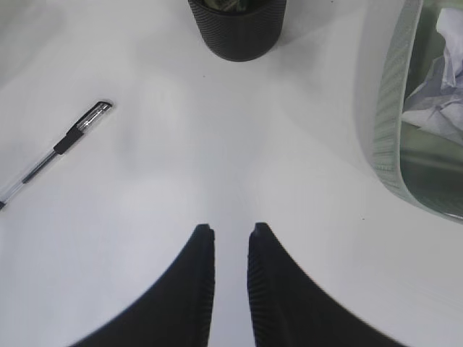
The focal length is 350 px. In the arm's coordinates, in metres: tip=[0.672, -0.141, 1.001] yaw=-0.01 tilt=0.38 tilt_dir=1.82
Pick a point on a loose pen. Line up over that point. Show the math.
Loose pen: pixel (70, 139)
Spot straight below the gripper: (247, 174)
Gap right in the image ≈ -0.168 m
Gap up in the image ≈ 0.032 m
Image right, in the arm's axes = (cos(yaw), sin(yaw)) = (cos(-0.01), sin(-0.01)) = (1.000, -0.010)
Image up, in the arm's axes = (-sin(yaw), cos(yaw)) = (0.010, 1.000)
Move = gap right · image right + gap up · image up = -0.168 · (1.000, -0.010) + 0.032 · (0.010, 1.000) = (-0.168, 0.034) m
New position = tip + move = (0.672, -0.141) + (-0.168, 0.034) = (0.504, -0.107) m
Length of the move = √((-0.168)² + 0.034²) = 0.171 m
Lined up to begin with (within 0.02 m)? 0.171 ≥ 0.02, so no
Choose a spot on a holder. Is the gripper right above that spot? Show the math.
Holder: pixel (239, 32)
Spot straight below the gripper: (247, 174)
Gap right in the image ≈ -0.004 m
Gap up in the image ≈ 0.111 m
Image right, in the arm's axes = (cos(yaw), sin(yaw)) = (cos(-0.01), sin(-0.01)) = (1.000, -0.010)
Image up, in the arm's axes = (-sin(yaw), cos(yaw)) = (0.010, 1.000)
Move = gap right · image right + gap up · image up = -0.004 · (1.000, -0.010) + 0.111 · (0.010, 1.000) = (-0.003, 0.111) m
New position = tip + move = (0.672, -0.141) + (-0.003, 0.111) = (0.669, -0.030) m
Length of the move = √((-0.003)² + 0.111²) = 0.111 m
Lined up (within 0.02 m)? 0.111 ≥ 0.02, so no
